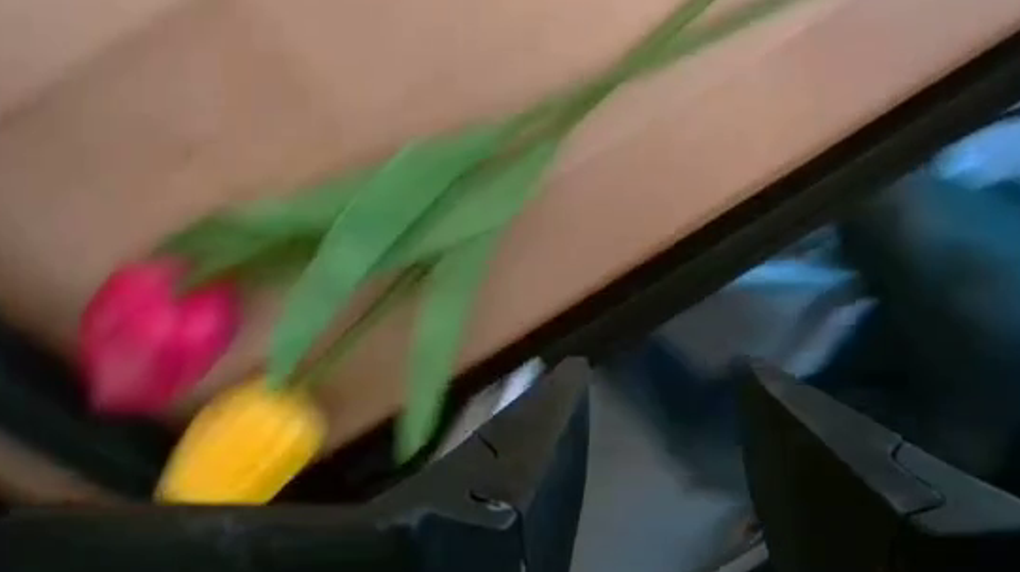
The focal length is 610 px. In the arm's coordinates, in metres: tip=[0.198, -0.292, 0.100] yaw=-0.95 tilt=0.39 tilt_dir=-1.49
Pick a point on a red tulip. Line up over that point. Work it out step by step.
Red tulip: pixel (157, 335)
Where the gripper would land: (497, 156)
Offset right in the picture ~ -0.121 m
Offset up in the picture ~ -0.049 m
Picture right, in the arm's axes = (cos(yaw), sin(yaw)) = (cos(-0.95), sin(-0.95)) = (0.582, -0.813)
Picture up, in the arm's axes = (-sin(yaw), cos(yaw)) = (0.813, 0.582)
Move = offset right * picture right + offset up * picture up = -0.121 * (0.582, -0.813) + (-0.049) * (0.813, 0.582) = (-0.110, 0.070) m
New position = tip + move = (0.198, -0.292) + (-0.110, 0.070) = (0.088, -0.222) m
Distance to move = sqrt((-0.110)**2 + 0.070**2) = 0.130 m
Lined up already (within 0.02 m)? 0.130 >= 0.02, so no
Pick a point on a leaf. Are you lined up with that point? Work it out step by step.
Leaf: pixel (456, 278)
Where the gripper would land: (497, 156)
Offset right in the picture ~ -0.019 m
Offset up in the picture ~ -0.048 m
Picture right, in the arm's axes = (cos(yaw), sin(yaw)) = (cos(-0.95), sin(-0.95)) = (0.582, -0.813)
Picture up, in the arm's axes = (-sin(yaw), cos(yaw)) = (0.813, 0.582)
Move = offset right * picture right + offset up * picture up = -0.019 * (0.582, -0.813) + (-0.048) * (0.813, 0.582) = (-0.050, -0.012) m
New position = tip + move = (0.198, -0.292) + (-0.050, -0.012) = (0.148, -0.304) m
Distance to move = sqrt((-0.050)**2 + (-0.012)**2) = 0.051 m
Lined up (within 0.02 m)? 0.051 >= 0.02, so no
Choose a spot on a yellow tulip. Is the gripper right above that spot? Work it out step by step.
Yellow tulip: pixel (254, 435)
Where the gripper would land: (497, 156)
Offset right in the picture ~ -0.101 m
Offset up in the picture ~ -0.091 m
Picture right, in the arm's axes = (cos(yaw), sin(yaw)) = (cos(-0.95), sin(-0.95)) = (0.582, -0.813)
Picture up, in the arm's axes = (-sin(yaw), cos(yaw)) = (0.813, 0.582)
Move = offset right * picture right + offset up * picture up = -0.101 * (0.582, -0.813) + (-0.091) * (0.813, 0.582) = (-0.133, 0.029) m
New position = tip + move = (0.198, -0.292) + (-0.133, 0.029) = (0.065, -0.263) m
Distance to move = sqrt((-0.133)**2 + 0.029**2) = 0.136 m
Lined up (within 0.02 m)? 0.136 >= 0.02, so no
